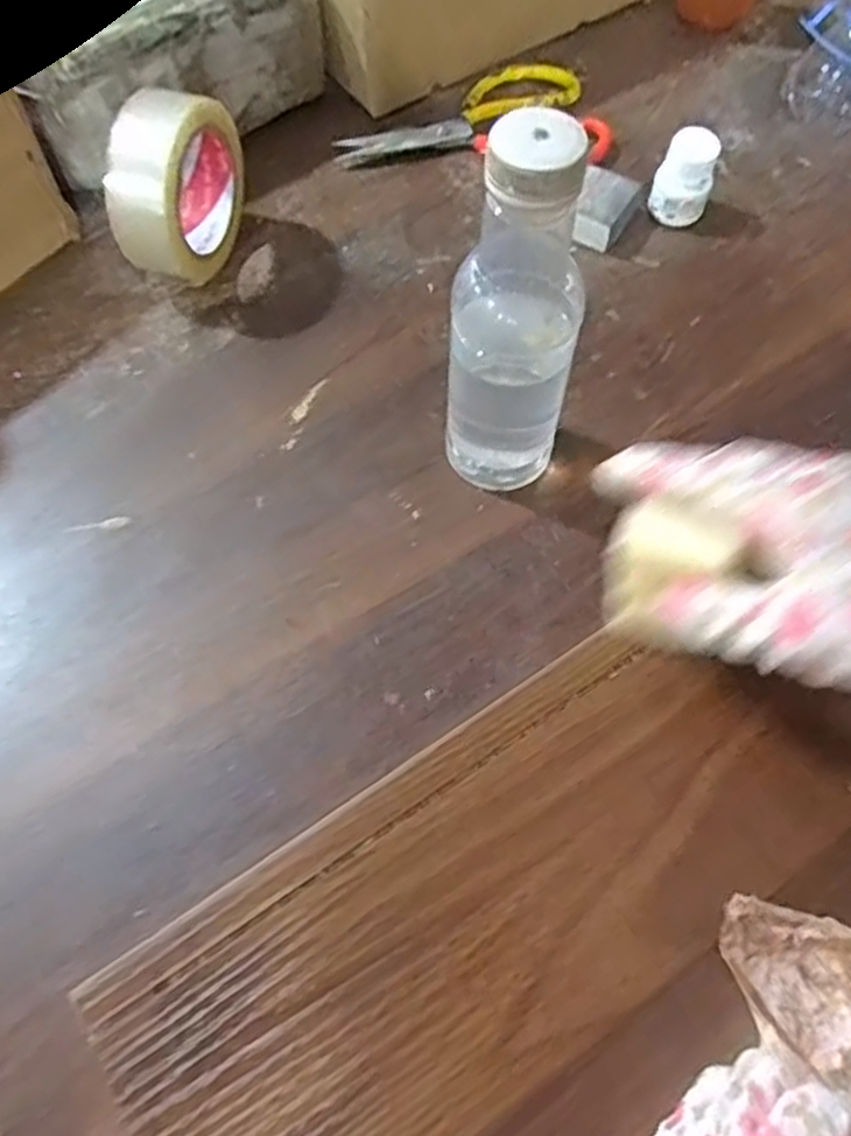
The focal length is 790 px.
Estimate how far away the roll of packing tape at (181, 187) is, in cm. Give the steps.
Edge pixels: (173, 90), (173, 278)
Real size ~ 12.4 cm
Size in pixels = 278 - 90 = 188 px
Distance from the camera = focal length * real size / size in pixels = 790 * 12.4 / 188 = 52.1 cm
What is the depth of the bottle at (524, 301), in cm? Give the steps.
Edge pixels: (525, 107), (510, 491)
Real size ~ 19.3 cm
Size in pixels = sqrt((525 - 510)**2 + (491 - 107)**2) = 384 px
Distance from the camera = focal length * real size / size in pixels = 790 * 19.3 / 384 = 39.7 cm
